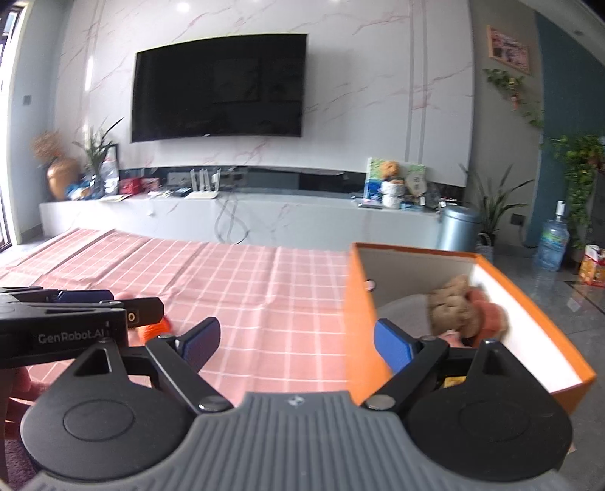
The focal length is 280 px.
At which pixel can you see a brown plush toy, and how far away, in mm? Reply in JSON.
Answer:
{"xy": [454, 306], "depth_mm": 295}

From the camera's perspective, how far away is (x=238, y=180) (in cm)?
177.5

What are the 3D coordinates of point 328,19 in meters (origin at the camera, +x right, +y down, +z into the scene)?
(0.193, -1.493, 1.337)

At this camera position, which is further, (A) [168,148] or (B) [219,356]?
(A) [168,148]

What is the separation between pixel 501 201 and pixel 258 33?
195.0cm

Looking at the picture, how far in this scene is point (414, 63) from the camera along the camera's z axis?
1.41m

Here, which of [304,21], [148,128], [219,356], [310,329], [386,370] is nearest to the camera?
[386,370]

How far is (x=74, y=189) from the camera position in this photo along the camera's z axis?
5.288 feet

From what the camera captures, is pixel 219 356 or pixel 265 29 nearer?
pixel 219 356

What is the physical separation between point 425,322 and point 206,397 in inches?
10.76

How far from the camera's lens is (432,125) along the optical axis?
1.56 meters

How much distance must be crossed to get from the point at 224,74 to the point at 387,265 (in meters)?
1.62

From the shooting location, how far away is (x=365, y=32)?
4.449ft

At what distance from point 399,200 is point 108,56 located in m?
2.38

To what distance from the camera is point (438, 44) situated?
1327mm

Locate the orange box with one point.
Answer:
[359,321]

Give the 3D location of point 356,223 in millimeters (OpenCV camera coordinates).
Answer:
(333, -177, 1585)

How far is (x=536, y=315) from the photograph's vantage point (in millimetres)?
225

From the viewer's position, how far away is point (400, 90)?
4.892 ft
